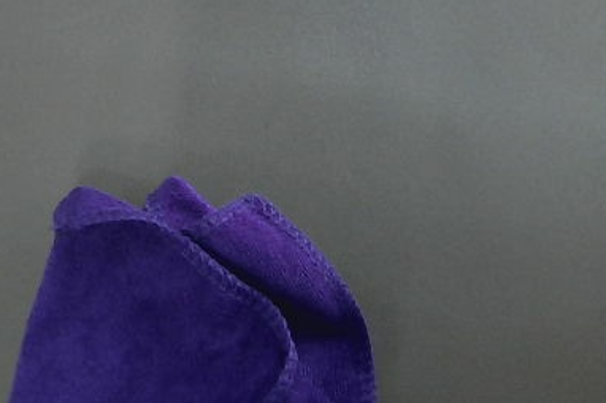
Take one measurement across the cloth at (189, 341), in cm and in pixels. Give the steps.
Actual size ≈ 12.4 cm
Endpoints: (23, 341), (368, 341)
Size in the image = 368 − 23 = 345 px
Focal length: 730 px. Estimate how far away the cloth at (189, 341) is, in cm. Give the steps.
Depth = focal length × actual size / size in the image = 730 × 12.4 / 345 = 26.2 cm
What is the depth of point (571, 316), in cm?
27.1
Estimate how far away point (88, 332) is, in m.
0.262
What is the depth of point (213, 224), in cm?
24.8
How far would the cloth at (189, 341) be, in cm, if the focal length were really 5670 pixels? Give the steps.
Depth = focal length × actual size / size in the image = 5670 × 12.4 / 345 = 203.8 cm
